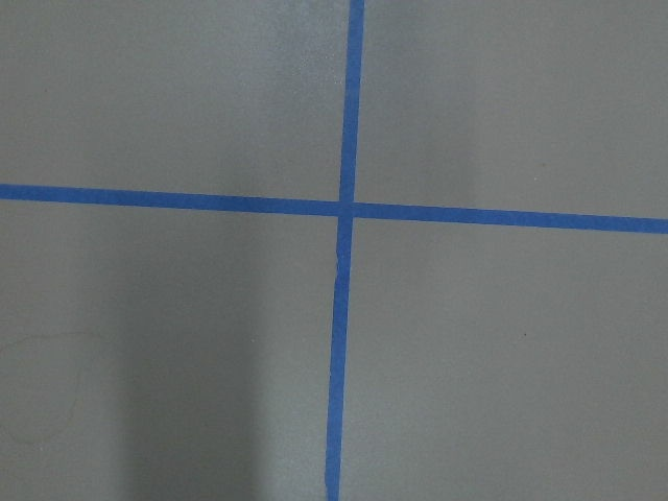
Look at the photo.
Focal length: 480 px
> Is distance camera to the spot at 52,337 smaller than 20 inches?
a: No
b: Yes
b
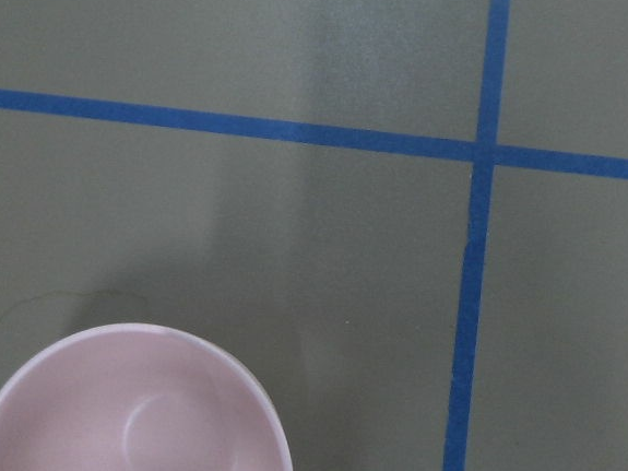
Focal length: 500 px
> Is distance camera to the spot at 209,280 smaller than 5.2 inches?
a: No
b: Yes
a
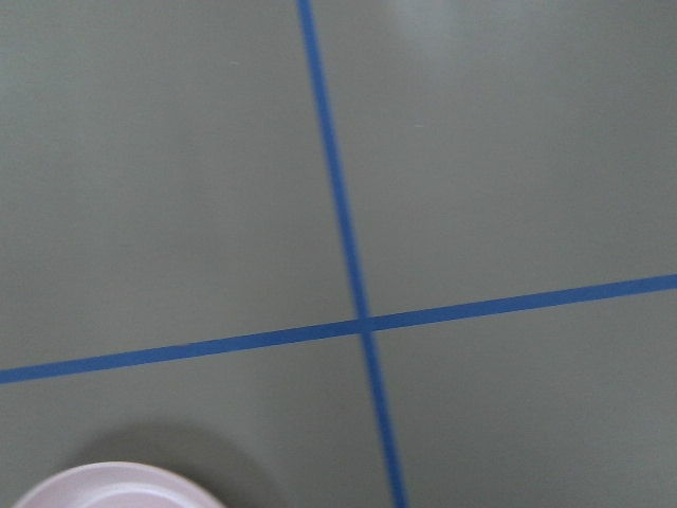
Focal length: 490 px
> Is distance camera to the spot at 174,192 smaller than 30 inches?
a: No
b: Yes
b
